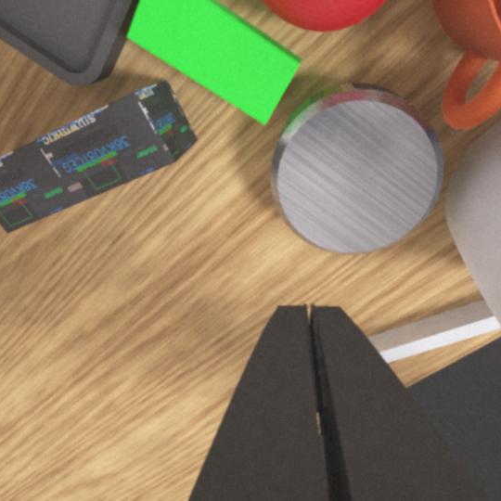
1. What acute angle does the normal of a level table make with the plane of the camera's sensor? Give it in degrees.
60°
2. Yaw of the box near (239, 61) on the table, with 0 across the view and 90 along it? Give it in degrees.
29°
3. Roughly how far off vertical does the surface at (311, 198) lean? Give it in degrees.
90°
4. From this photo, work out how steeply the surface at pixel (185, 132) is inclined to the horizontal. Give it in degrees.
90°
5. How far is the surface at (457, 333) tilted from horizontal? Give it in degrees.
1°
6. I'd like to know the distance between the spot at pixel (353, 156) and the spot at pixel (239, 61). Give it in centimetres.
6.6 cm
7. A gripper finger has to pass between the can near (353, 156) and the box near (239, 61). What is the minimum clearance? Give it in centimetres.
0.9 cm
